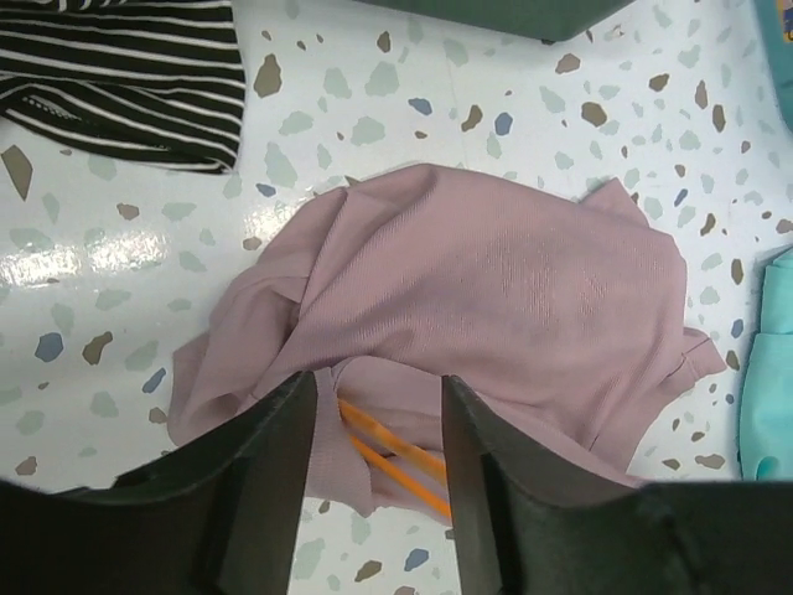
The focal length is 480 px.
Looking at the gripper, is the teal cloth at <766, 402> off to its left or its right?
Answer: Measured against the claw, the teal cloth at <766, 402> lies right.
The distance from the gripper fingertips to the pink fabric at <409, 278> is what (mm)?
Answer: The straight-line distance between the gripper tips and the pink fabric at <409, 278> is 125 millimetres.
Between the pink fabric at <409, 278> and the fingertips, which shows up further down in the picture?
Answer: In the picture, the fingertips appear further down.
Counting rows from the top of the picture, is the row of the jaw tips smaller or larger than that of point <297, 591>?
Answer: The row number is smaller for the jaw tips.
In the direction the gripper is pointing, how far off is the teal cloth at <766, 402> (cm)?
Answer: Along the gripper's pointing direction, the teal cloth at <766, 402> lies ahead of the fingertips by 10.4 centimetres.
